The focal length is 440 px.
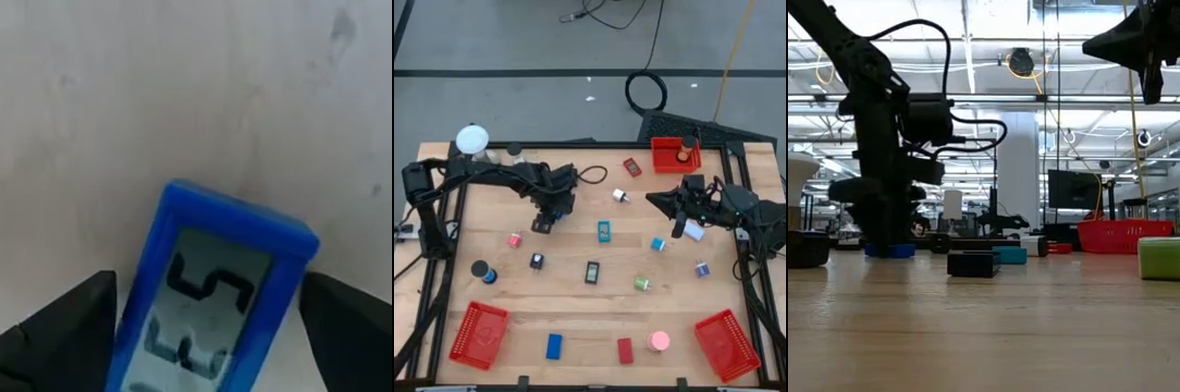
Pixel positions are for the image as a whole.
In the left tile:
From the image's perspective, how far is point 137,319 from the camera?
99mm

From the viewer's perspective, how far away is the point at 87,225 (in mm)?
105

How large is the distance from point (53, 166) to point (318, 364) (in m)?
0.076

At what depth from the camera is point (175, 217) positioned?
0.095 metres

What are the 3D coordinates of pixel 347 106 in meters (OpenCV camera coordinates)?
(0.033, -0.020, 0.099)

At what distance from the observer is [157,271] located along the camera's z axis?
0.097 m

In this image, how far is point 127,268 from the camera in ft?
0.347

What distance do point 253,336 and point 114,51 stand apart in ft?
0.234

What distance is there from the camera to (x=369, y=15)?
96 millimetres

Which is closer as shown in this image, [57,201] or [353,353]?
[353,353]

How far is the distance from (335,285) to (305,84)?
4.5 centimetres

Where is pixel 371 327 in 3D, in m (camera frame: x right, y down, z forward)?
(0.031, 0.023, 0.078)

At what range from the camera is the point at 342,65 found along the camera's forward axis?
0.098 metres

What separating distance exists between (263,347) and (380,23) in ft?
0.244

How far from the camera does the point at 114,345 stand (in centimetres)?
9.9
